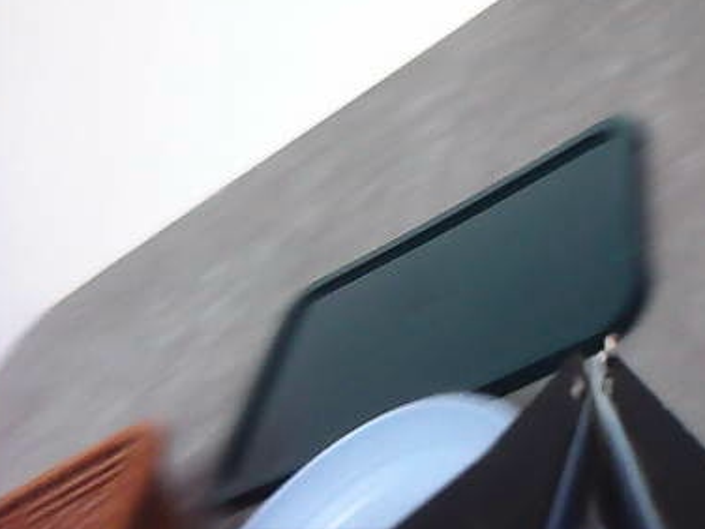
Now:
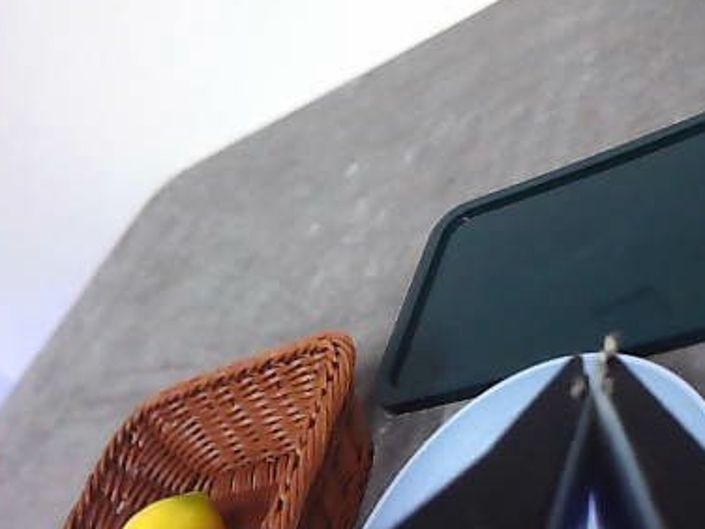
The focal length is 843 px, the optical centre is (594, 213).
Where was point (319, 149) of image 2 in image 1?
[180, 261]
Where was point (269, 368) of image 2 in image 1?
[80, 479]
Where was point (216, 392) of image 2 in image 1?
[26, 516]
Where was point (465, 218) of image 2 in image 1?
[314, 299]
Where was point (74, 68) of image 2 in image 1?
out of view
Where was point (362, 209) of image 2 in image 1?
[217, 310]
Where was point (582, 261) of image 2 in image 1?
[429, 318]
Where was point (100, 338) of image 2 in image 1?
out of view
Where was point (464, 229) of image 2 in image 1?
[315, 310]
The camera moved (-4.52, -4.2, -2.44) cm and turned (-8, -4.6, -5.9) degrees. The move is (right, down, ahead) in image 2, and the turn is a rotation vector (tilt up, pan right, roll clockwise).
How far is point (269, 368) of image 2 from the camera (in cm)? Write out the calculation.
Match in image 1: (80, 479)
Lens distortion: small
With the camera's turn undone = (80, 479) rotated by (8, 4.6, 5.9) degrees = (165, 299)
Parallax in x = 165 − 269 = -104 px
Pixels from centre = 165 − 594 = -429 px
Depth = (focal length × move right − pixels from centre × move ahead) / parallax = (843 × (-4.52) − (-429) × (-2.44)) / (-104) = (-3810.36 − 1046.76) / (-104) = -4857.12 / (-104) = 46.7 cm
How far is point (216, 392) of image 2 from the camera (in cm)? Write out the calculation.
Match in image 1: (26, 516)
Lens distortion: small
With the camera's turn undone = (26, 516) rotated by (8, 4.6, 5.9) degrees = (117, 327)
Parallax in x = 117 − 216 = -99 px
Pixels from centre = 117 − 594 = -477 px
Depth = (focal length × move right − pixels from centre × move ahead) / parallax = (843 × (-4.52) − (-477) × (-2.44)) / (-99) = (-3810.36 − 1163.88) / (-99) = -4974.24 / (-99) = 50.2 cm
